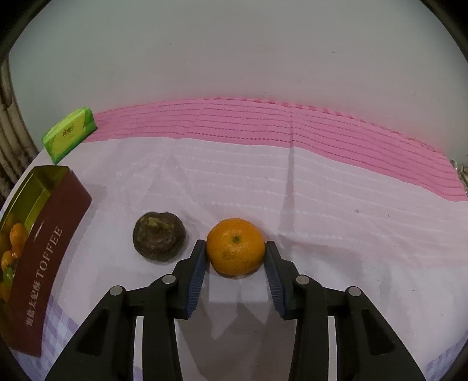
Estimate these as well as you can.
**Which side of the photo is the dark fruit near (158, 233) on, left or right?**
left

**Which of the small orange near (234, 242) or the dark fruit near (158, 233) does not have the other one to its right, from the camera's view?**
the small orange

